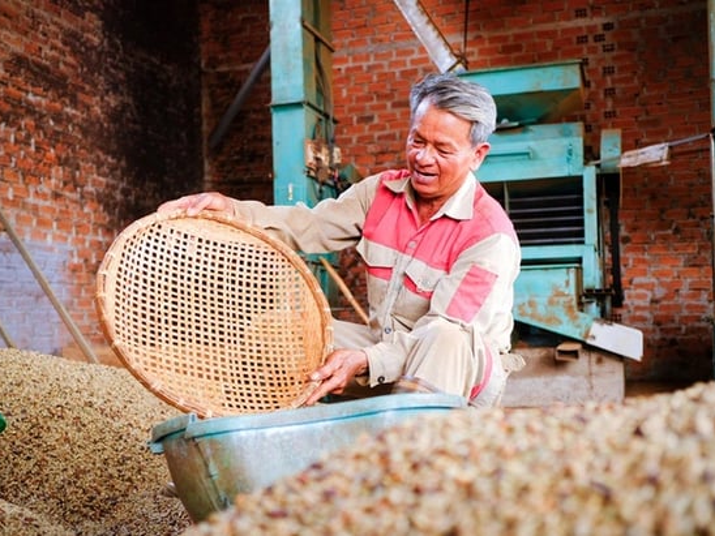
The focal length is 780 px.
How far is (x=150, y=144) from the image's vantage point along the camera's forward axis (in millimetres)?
6060

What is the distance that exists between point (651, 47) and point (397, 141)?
6.34ft

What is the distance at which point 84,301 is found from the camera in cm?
532

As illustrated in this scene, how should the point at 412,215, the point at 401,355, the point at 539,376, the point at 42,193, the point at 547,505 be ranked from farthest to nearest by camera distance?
the point at 42,193, the point at 539,376, the point at 412,215, the point at 401,355, the point at 547,505

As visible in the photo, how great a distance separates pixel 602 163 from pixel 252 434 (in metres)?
2.98

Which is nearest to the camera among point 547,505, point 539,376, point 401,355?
point 547,505

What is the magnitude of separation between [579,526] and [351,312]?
5.20 metres

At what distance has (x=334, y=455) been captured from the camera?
92 cm

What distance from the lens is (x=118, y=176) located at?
5650 millimetres

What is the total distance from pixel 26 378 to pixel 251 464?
1.78 meters

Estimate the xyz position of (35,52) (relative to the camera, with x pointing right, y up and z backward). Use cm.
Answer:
(-203, 136, -495)

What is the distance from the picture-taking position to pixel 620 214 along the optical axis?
5.49m

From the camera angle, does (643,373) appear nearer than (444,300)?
No

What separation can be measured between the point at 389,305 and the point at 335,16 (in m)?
4.74

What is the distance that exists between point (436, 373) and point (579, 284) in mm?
2181

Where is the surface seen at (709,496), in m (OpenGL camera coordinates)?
(0.29, -0.19, -0.64)

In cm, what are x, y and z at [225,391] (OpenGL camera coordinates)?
(-30, -28, -177)

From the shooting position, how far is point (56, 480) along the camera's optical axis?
220 centimetres

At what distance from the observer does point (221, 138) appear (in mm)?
6688

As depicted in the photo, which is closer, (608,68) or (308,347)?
(308,347)

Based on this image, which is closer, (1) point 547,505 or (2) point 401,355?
(1) point 547,505

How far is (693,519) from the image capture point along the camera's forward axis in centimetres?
62

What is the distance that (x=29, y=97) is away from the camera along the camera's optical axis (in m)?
4.87
